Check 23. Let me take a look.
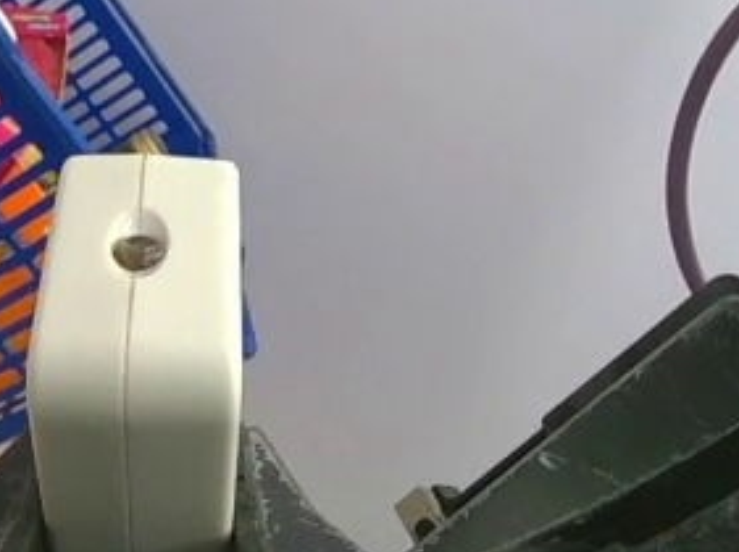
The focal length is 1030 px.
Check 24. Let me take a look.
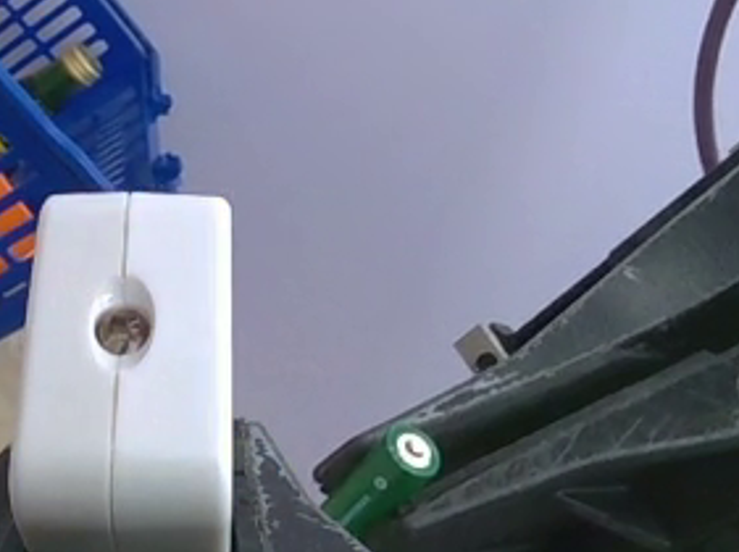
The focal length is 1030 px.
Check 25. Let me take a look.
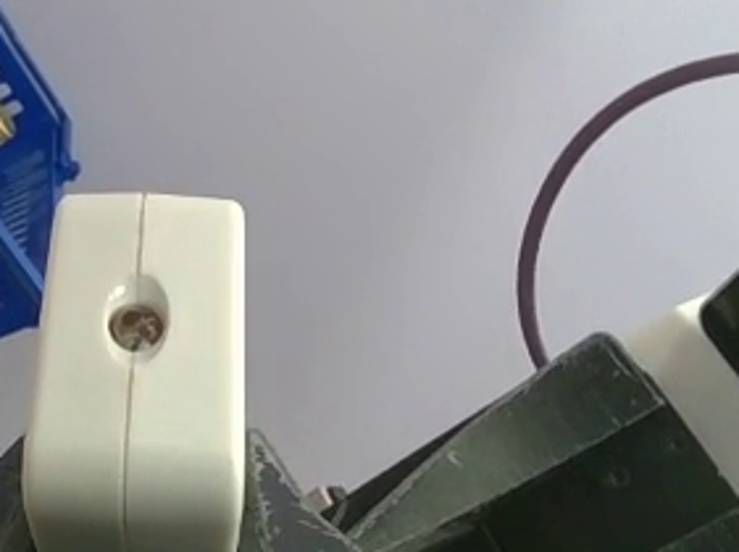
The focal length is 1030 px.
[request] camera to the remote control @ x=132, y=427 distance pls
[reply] 8.8 cm
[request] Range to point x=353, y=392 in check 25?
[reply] 82.1 cm
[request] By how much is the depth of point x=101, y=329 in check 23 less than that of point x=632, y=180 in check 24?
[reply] 70.5 cm
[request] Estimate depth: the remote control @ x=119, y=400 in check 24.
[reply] 9.0 cm
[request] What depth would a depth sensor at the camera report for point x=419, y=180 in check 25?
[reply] 83.0 cm
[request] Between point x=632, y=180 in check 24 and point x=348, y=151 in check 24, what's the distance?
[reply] 21.2 cm
